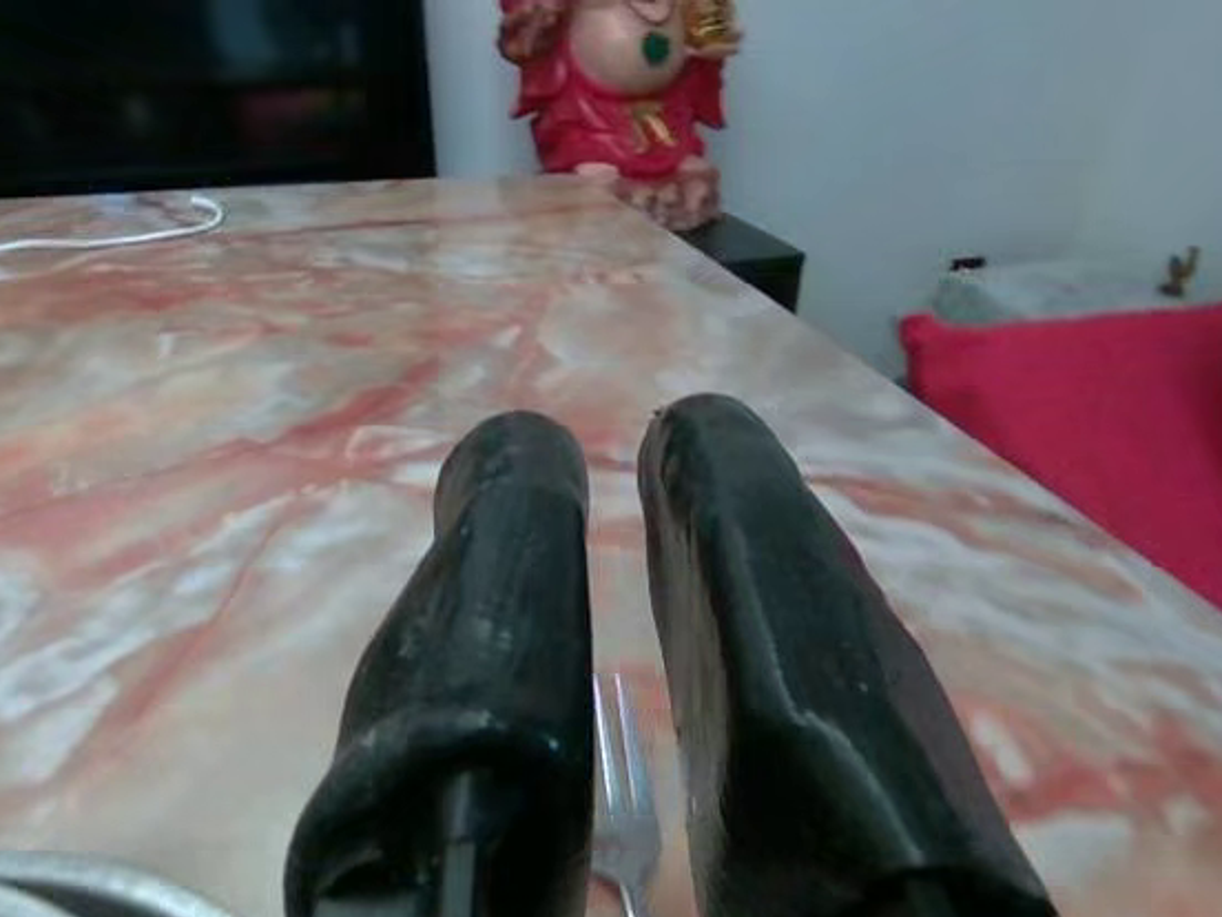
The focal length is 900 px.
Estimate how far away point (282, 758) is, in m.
0.23
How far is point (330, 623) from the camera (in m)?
0.28
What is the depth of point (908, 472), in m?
0.38
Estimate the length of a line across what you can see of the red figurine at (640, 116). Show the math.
Actual size ≈ 30.0 cm
Edge pixels: (514, 116), (722, 116)
Apparent size = 722 − 514 = 208 px
